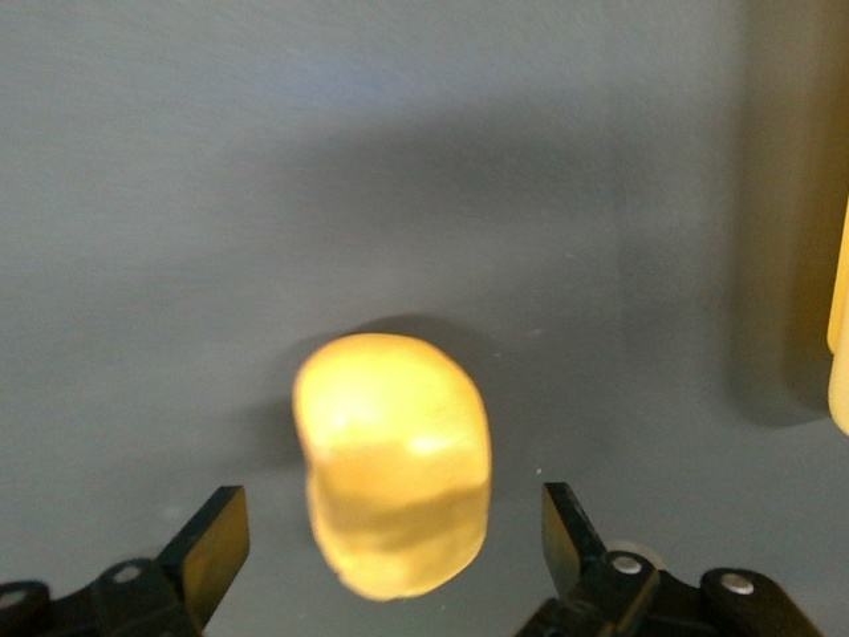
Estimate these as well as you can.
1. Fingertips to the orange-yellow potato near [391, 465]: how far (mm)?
29 mm
